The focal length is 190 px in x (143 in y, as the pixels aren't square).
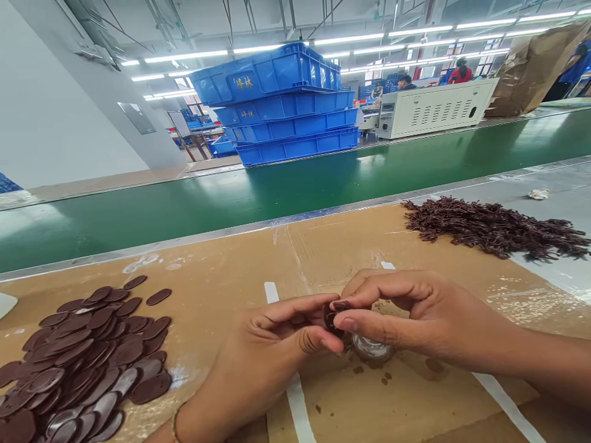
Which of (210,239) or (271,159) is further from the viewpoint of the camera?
(271,159)

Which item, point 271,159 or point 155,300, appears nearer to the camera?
point 155,300

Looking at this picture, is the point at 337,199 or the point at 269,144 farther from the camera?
the point at 337,199

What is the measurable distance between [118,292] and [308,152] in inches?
37.15

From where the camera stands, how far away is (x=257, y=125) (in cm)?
77.7

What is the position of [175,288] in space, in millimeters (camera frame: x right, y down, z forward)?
(-191, 141, 313)

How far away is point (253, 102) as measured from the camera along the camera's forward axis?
2.306 feet

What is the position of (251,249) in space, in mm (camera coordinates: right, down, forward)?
(-84, 70, 369)

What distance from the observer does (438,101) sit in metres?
0.939

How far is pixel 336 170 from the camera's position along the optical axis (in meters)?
1.160

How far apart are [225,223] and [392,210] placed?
1.292 metres

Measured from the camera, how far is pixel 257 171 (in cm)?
112.8

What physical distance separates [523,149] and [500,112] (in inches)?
15.52

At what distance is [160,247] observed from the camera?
16.80 inches

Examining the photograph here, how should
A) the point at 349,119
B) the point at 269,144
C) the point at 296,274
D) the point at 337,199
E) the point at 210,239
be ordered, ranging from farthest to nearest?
the point at 337,199 > the point at 349,119 > the point at 269,144 > the point at 210,239 > the point at 296,274

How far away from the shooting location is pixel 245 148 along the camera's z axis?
2.824ft

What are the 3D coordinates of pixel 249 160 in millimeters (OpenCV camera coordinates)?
(-213, -375, 908)

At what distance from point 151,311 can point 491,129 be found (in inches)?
72.50

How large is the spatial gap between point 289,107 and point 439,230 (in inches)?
28.26

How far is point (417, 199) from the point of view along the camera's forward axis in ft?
1.435

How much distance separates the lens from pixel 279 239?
38.1 centimetres

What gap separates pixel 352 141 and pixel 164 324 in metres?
1.110

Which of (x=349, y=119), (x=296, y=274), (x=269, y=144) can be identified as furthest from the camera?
(x=349, y=119)
